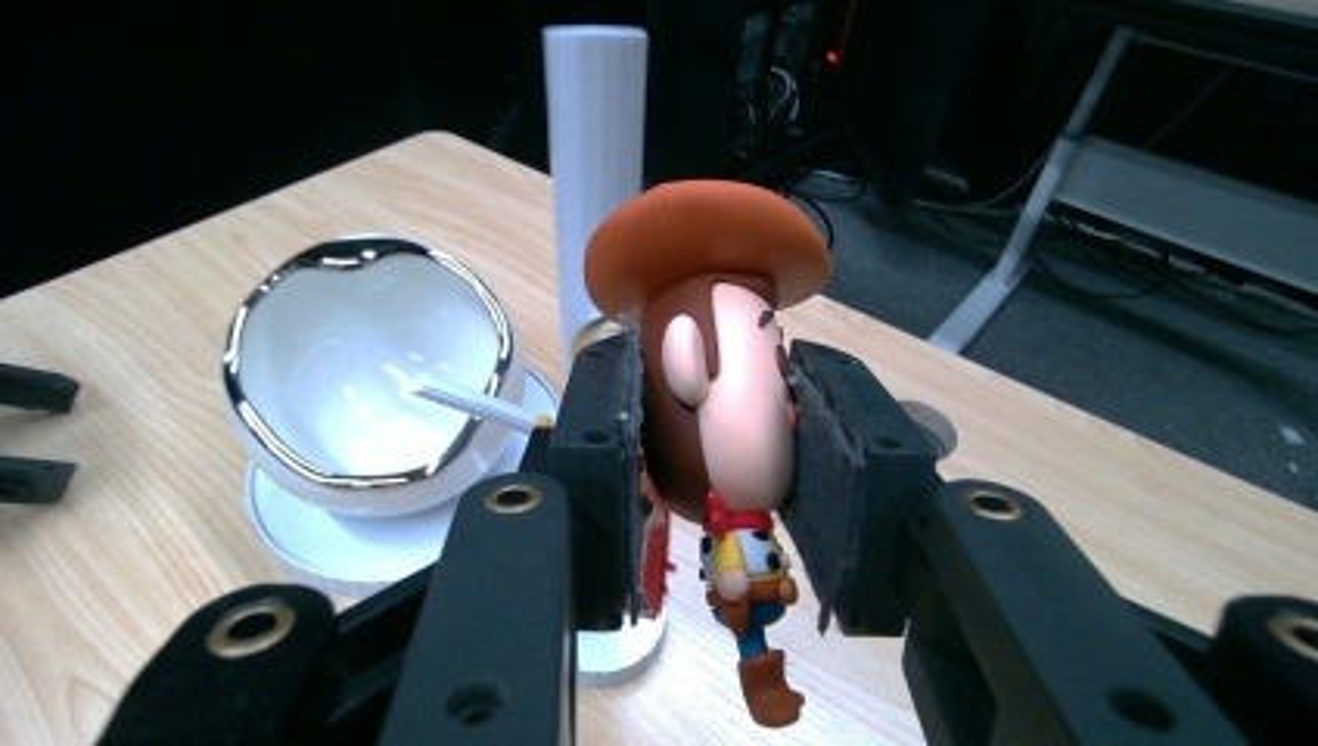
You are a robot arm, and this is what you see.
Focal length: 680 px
I'm curious how wide the white bowl located at x=371, y=318 is. Report lengths in mm. Digits only.
128

